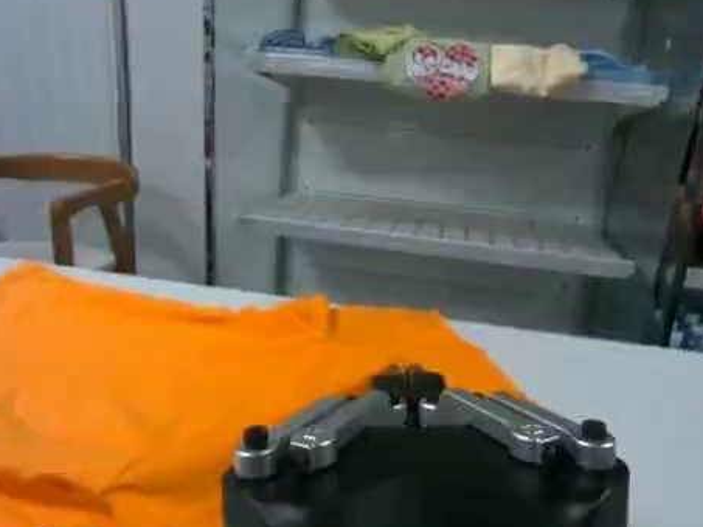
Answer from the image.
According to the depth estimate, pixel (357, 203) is 1.45 m from the camera.
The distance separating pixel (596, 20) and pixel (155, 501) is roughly 1.46 m.
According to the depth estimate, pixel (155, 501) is 0.27 m from the camera.
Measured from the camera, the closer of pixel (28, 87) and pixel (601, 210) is pixel (601, 210).
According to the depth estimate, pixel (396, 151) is 1.47 m from the camera.
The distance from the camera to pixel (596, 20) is 1.28 m.
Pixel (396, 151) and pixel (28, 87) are 1.45 m apart.
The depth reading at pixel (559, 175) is 1.37 m.
